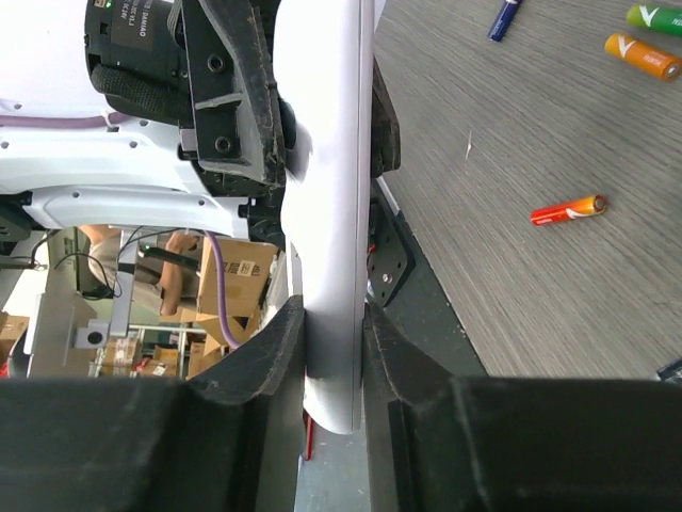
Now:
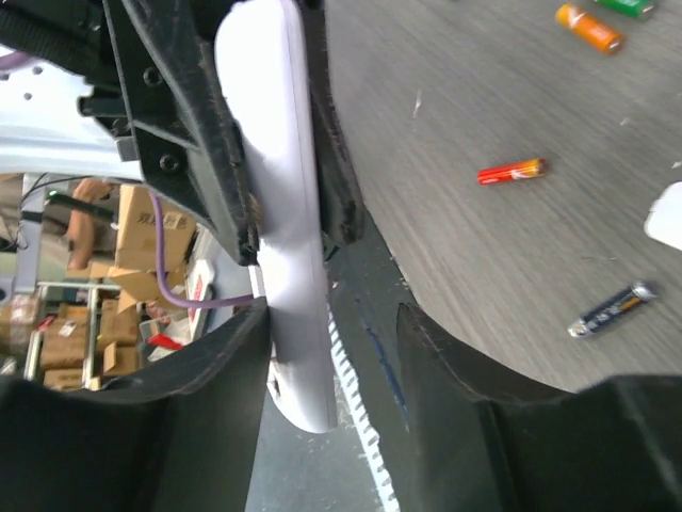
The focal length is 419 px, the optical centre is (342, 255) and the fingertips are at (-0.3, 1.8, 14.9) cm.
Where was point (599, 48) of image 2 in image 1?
[655, 74]
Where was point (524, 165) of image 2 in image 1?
[581, 203]
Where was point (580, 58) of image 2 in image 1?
[635, 86]
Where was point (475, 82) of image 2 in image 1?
[526, 120]
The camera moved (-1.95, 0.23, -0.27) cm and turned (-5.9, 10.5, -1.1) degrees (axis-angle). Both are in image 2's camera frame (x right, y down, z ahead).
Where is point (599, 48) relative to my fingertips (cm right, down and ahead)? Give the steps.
In image 1: (655, 74)
Lens distortion: small
With the camera's turn undone = (655, 74) rotated by (5.9, -10.5, 1.1) degrees = (563, 49)
Disparity in x = 563 - 599 = -36 px
Pixels from centre = 563 - 342 = 221 px
Depth = (focal length · move right - pixels from centre · move ahead) / disparity = (419 · (-1.95) - 221 · (-0.27)) / (-36) = (-817.05 - (-59.67)) / (-36) = -757.38 / (-36) = 21.0 cm
Right of the camera ≈ 13.1 cm
Down from the camera ≈ -10.5 cm
Offset = (right, down, depth) - fingertips = (13.1, -10.5, 21.0) - (-0.3, 1.8, 14.9) = (13.4, -12.3, 6.1) cm
Between the fingers? no
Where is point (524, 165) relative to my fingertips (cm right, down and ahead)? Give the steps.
In image 1: (581, 203)
Lens distortion: small
With the camera's turn undone = (581, 203) rotated by (5.9, -10.5, 1.1) degrees = (492, 168)
Disparity in x = 492 - 524 = -32 px
Pixels from centre = 492 - 342 = 150 px
Depth = (focal length · move right - pixels from centre · move ahead) / disparity = (419 · (-1.95) - 150 · (-0.27)) / (-32) = (-817.05 - (-40.5)) / (-32) = -776.55 / (-32) = 24.3 cm
Right of the camera = (x - centre x) · depth / focal length = (524 - 342) · 24.3 / 419 = 10.6 cm
Down from the camera = (y - centre y) · depth / focal length = (165 - 255) · 24.3 / 419 = -5.2 cm
Offset = (right, down, depth) - fingertips = (10.6, -5.2, 24.3) - (-0.3, 1.8, 14.9) = (10.9, -7.0, 9.4) cm
Between the fingers? no
